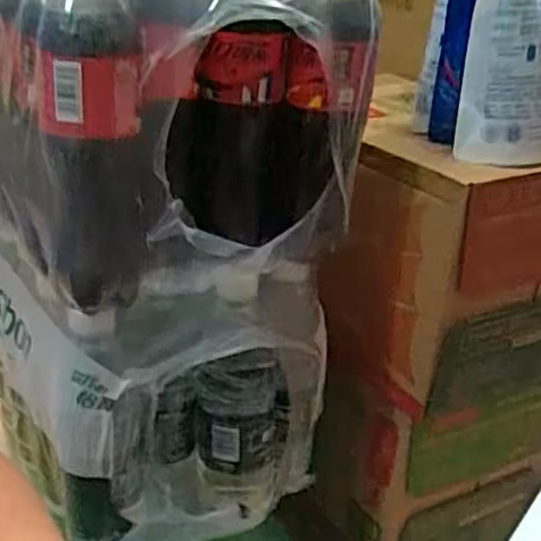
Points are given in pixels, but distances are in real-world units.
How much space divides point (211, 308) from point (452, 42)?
0.27 meters

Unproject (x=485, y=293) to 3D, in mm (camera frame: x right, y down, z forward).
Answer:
(164, 19, 587)

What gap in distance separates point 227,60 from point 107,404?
0.810 ft

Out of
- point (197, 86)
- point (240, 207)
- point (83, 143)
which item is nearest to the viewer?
point (83, 143)

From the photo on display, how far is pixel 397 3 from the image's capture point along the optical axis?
89.5 centimetres

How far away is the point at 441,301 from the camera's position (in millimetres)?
598

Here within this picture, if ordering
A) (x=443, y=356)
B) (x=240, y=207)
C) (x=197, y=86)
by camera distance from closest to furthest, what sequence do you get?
(x=197, y=86), (x=240, y=207), (x=443, y=356)

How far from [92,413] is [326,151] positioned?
0.25 meters

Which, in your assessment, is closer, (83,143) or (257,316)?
(83,143)

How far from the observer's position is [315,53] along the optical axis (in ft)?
1.64

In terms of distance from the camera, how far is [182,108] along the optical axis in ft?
1.64

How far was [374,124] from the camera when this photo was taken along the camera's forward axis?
667mm

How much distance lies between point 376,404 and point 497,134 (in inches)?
10.11

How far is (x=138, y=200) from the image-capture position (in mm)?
468

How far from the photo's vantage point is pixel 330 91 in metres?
0.52

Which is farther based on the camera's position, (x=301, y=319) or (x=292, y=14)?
(x=301, y=319)

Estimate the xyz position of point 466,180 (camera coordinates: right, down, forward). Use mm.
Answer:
(139, -64, 551)

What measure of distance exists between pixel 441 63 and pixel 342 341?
0.761 feet

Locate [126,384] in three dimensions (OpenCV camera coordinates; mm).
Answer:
(-103, 82, 519)

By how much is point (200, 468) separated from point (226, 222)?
0.21 m

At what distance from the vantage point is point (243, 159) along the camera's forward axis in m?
0.54

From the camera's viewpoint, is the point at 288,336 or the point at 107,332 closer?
the point at 107,332

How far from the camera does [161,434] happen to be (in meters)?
0.57
